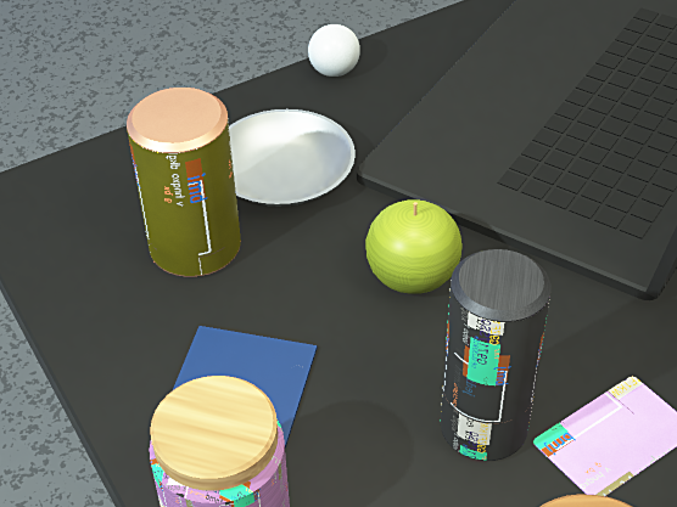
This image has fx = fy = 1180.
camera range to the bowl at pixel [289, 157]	909 mm
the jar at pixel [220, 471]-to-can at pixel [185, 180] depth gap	159 mm
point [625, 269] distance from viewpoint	809 mm
